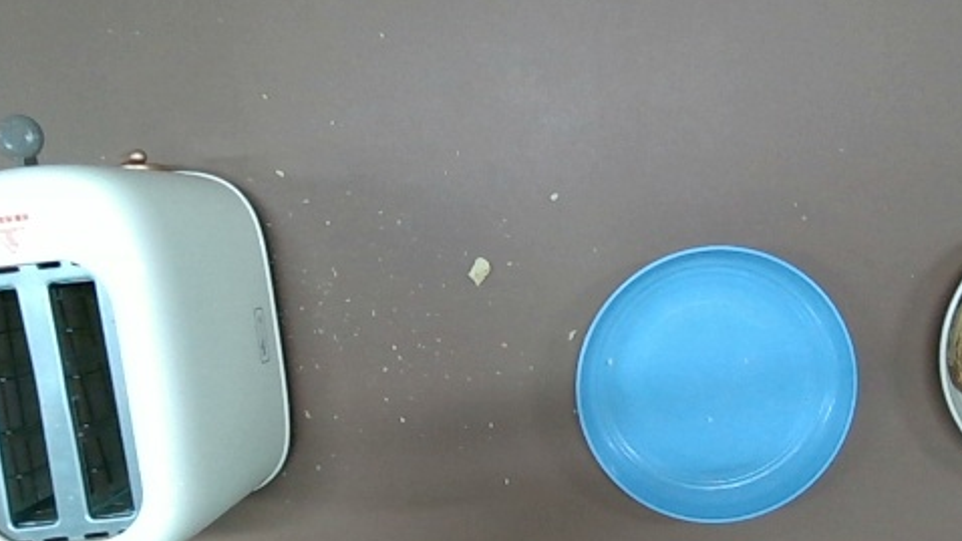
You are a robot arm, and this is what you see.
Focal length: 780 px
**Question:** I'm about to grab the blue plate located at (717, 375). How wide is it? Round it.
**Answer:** 8 inches.

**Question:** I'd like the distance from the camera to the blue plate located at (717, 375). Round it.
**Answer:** 22 inches.

